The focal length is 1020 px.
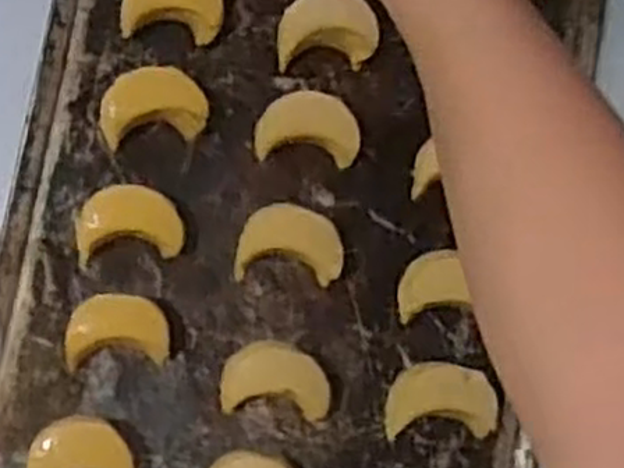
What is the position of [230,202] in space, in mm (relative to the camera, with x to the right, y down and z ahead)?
(-50, -19, 622)

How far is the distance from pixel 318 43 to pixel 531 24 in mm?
253

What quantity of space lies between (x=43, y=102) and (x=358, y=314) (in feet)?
0.752

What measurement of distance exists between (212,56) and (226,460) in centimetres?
24.5

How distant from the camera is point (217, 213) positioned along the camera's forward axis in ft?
2.033

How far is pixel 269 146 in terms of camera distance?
0.624 meters

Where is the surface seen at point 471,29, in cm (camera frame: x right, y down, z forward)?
(6.1, -7.8, 39.7)

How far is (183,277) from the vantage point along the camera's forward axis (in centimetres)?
61.8

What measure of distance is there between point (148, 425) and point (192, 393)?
1.29 inches

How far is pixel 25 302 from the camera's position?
59.5 centimetres

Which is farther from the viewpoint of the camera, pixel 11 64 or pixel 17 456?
pixel 11 64

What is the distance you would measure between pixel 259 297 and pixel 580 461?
0.987 ft

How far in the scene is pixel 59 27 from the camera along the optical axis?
24.37 inches

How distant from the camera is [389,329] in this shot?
0.625m

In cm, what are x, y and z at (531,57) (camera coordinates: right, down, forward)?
(8.2, -6.6, 38.9)

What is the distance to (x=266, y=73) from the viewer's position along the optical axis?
0.637m

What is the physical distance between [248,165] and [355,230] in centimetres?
7.7

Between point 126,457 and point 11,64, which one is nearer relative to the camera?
point 126,457

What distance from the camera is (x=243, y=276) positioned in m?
0.616

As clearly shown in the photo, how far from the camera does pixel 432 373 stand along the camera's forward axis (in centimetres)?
60.8

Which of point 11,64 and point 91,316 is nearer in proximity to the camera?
point 91,316
